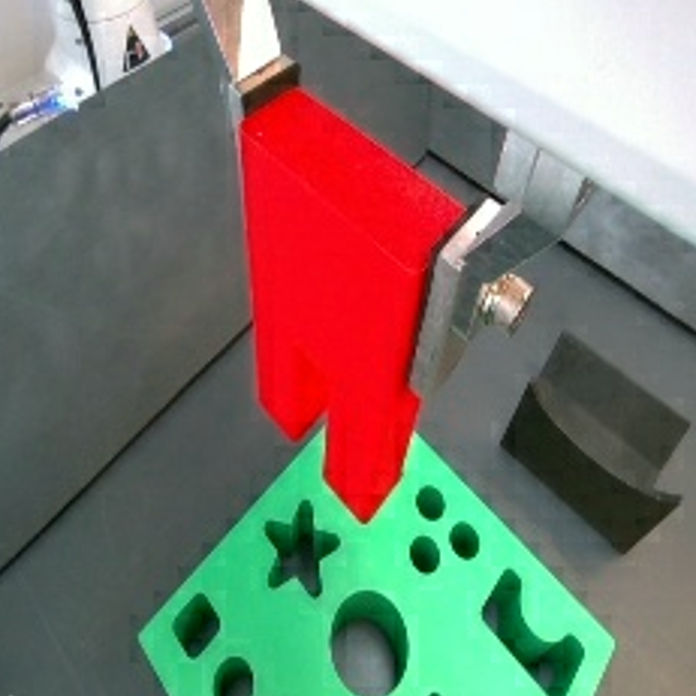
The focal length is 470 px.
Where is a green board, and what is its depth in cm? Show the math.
Pixel: (239, 637)
Edges: (170, 596), (573, 596)
Span in the image = 573 - 170 = 403 px
Physical span ≈ 28.2 cm
Depth = focal length · physical span / span in the image = 470 · 28.2 / 403 = 32.9 cm
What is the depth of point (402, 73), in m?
0.568
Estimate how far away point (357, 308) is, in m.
0.134
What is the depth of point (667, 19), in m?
0.053
